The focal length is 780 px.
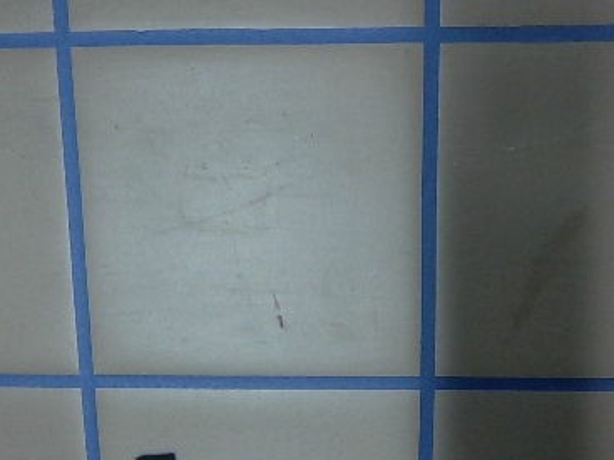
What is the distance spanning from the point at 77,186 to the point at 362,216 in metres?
0.192

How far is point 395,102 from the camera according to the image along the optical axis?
0.498m

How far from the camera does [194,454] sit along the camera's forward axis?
571mm

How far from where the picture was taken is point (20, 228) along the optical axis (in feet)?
1.778

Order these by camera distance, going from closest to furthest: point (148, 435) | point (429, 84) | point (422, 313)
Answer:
point (429, 84), point (422, 313), point (148, 435)

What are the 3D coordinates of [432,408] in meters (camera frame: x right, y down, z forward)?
(0.088, 0.125, 0.547)

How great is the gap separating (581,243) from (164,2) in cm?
31.5

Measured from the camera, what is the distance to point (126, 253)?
0.539m

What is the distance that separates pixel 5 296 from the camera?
555 mm

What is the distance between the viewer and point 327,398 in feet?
1.809

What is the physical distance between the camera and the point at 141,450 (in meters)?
0.574

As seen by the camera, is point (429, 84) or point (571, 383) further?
point (571, 383)

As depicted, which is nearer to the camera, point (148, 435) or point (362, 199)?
point (362, 199)

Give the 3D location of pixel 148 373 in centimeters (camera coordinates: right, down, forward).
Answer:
(-11.1, 10.1, 55.9)

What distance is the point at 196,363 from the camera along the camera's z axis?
0.554 meters

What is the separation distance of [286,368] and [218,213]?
0.392 ft

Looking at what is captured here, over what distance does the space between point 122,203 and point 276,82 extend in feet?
0.437

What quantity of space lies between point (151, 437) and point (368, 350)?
169 millimetres

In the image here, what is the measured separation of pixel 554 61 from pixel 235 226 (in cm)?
23.6

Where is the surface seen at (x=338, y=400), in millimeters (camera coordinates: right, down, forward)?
(23, 120, 551)

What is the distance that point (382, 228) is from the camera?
1.703 ft

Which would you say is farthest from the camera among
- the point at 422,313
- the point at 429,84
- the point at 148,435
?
the point at 148,435

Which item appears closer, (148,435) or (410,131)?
(410,131)
